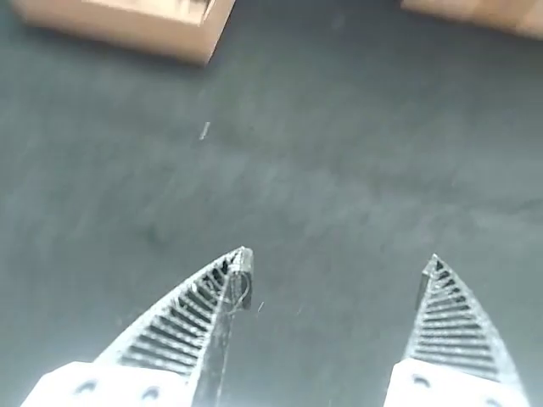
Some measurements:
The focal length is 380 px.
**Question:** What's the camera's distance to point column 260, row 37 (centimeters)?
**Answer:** 33.0 cm

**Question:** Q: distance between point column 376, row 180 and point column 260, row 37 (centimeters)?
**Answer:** 15.9 cm

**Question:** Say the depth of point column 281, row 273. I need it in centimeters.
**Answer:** 24.8 cm

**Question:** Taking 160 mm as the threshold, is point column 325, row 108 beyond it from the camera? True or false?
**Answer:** true

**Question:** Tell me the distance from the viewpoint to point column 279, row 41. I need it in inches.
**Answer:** 13.0 in

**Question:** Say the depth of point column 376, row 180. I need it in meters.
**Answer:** 0.280 m

